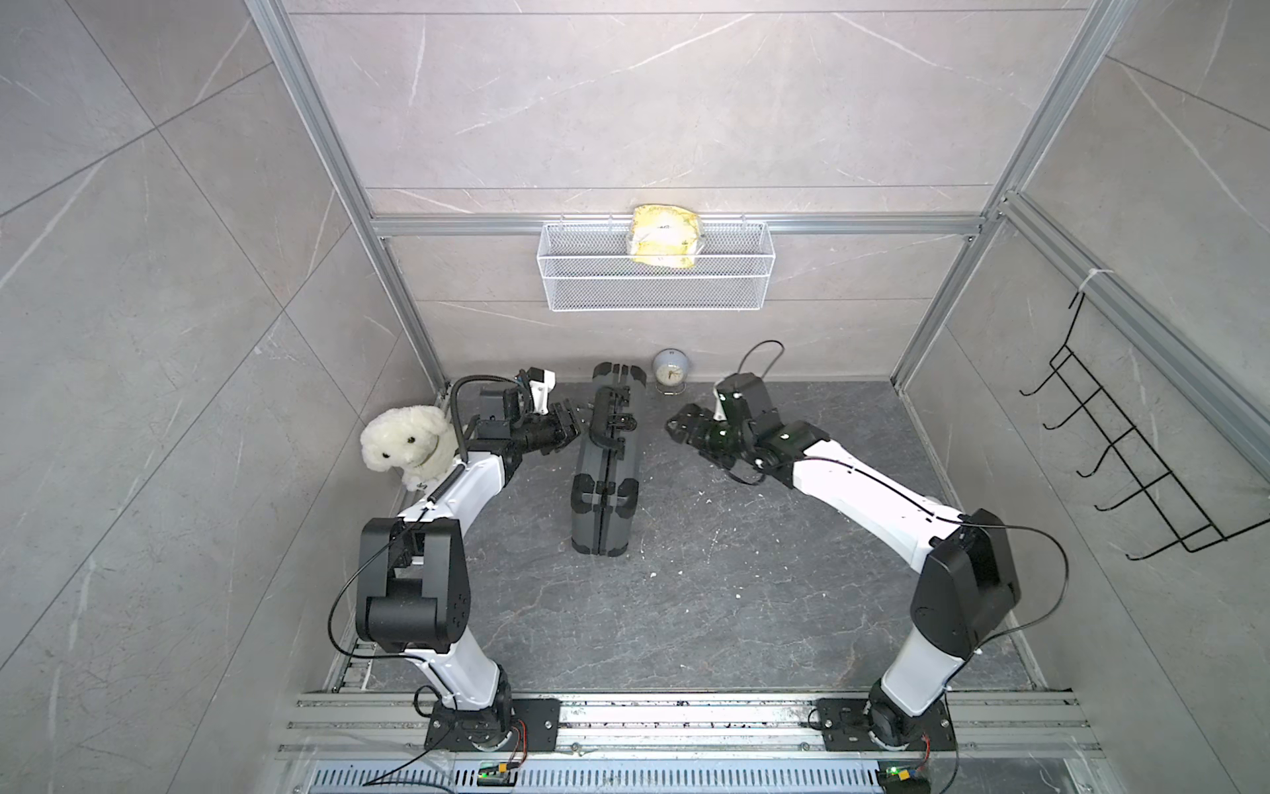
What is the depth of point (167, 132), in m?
0.56
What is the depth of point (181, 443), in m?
0.58
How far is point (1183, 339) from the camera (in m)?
0.61
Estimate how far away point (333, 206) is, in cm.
86.0
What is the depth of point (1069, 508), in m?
0.80
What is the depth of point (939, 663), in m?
0.54
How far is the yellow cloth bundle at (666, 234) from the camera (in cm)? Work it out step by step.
Actual size ≈ 10.6 cm
Endpoints: (666, 204), (666, 265)
Apparent size = 265 − 204 = 61 px
Focal length ≈ 480 px
Distance = focal length × actual size ÷ apparent size = 480 × 10.6 ÷ 61 = 83.4 cm
